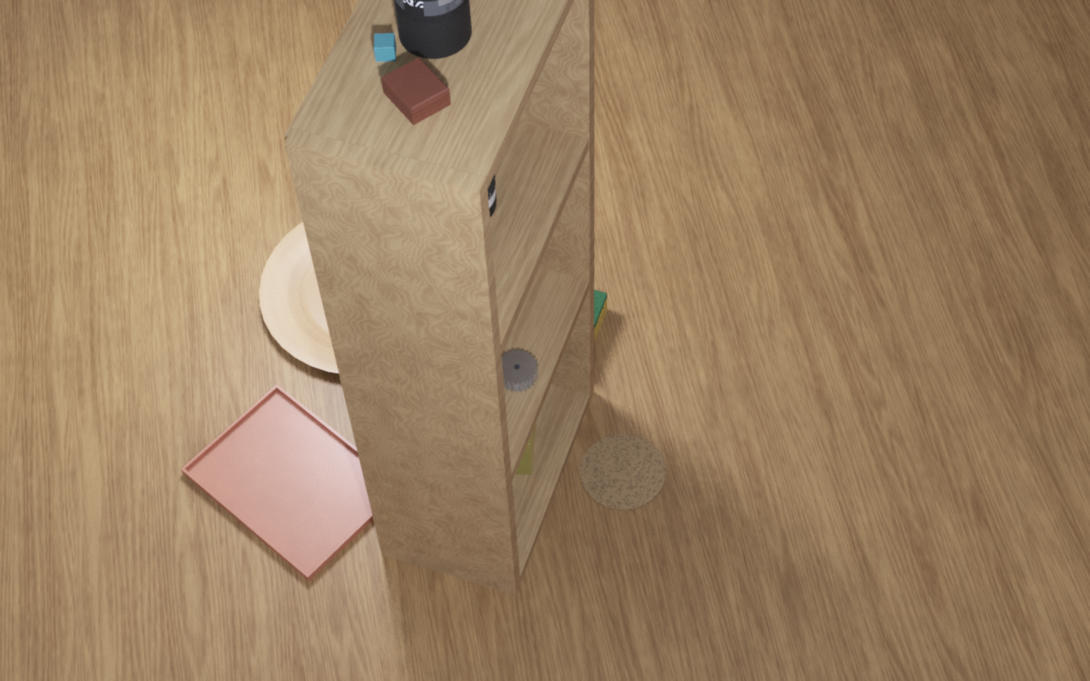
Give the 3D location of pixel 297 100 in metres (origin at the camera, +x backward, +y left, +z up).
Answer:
(-2.274, 0.339, 0.330)

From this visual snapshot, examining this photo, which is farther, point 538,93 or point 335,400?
point 335,400

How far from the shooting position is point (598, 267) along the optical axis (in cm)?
210.3

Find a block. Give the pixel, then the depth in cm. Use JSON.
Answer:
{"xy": [415, 90], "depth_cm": 129.1}

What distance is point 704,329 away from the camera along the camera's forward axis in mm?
2047

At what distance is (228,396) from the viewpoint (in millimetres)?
2009

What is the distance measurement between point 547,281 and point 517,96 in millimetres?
493

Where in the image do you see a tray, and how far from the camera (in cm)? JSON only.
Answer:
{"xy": [287, 481], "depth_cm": 193.8}

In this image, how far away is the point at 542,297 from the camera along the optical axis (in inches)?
69.87

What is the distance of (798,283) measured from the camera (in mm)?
2081

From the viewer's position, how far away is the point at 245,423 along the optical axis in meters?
1.98

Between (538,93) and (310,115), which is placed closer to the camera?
(310,115)

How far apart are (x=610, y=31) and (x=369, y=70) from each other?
3.445 ft

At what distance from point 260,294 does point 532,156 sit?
24.11 inches

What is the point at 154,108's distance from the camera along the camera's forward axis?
7.452 feet

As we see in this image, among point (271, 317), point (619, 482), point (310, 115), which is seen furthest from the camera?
point (271, 317)

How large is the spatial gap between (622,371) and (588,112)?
52.2 cm

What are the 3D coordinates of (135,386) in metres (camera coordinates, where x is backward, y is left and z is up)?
(-2.020, 0.499, -0.056)

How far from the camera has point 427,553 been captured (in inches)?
72.45
